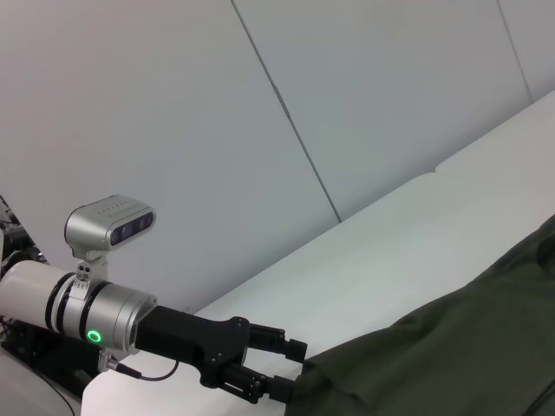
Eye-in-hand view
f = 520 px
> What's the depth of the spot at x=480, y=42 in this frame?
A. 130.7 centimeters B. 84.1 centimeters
B
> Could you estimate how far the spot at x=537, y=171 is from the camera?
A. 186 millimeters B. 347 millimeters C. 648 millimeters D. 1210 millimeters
C
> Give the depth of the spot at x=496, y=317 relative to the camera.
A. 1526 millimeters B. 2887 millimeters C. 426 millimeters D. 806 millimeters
C
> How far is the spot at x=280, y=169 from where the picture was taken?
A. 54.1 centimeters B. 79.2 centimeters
B
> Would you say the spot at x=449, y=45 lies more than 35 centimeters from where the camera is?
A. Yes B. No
A
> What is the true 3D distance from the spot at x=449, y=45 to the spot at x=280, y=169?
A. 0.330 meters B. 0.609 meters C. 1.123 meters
A
